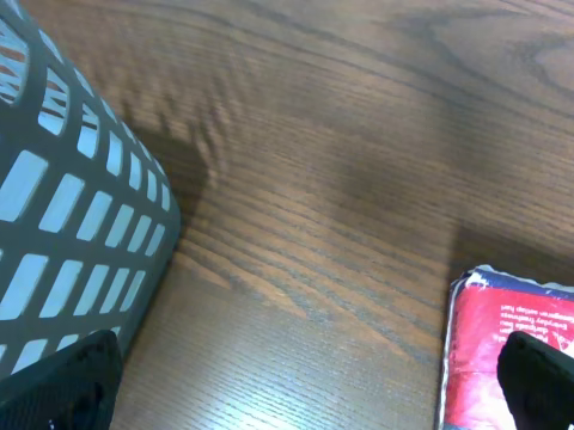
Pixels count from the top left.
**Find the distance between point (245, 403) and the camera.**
26.7 cm

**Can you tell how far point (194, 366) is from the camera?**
27.9 cm

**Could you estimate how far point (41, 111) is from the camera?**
13.8 cm

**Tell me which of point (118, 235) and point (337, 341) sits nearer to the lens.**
point (118, 235)

